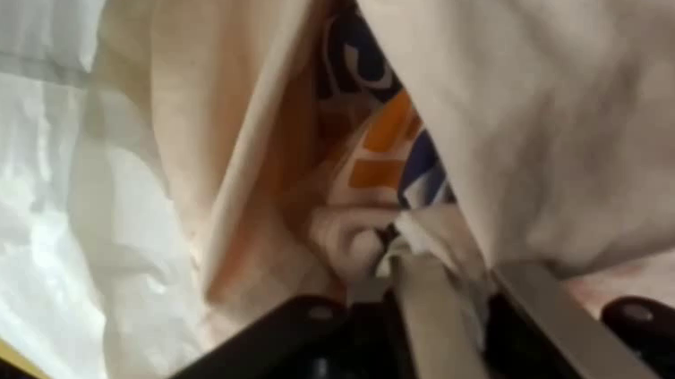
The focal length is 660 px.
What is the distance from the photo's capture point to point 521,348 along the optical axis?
0.127 meters

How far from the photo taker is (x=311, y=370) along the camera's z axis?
0.112 metres

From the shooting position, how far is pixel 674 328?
0.393 feet

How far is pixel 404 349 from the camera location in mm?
102

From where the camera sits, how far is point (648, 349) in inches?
4.67

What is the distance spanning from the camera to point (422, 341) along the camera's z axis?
0.103 meters

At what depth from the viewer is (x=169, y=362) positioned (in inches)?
6.54
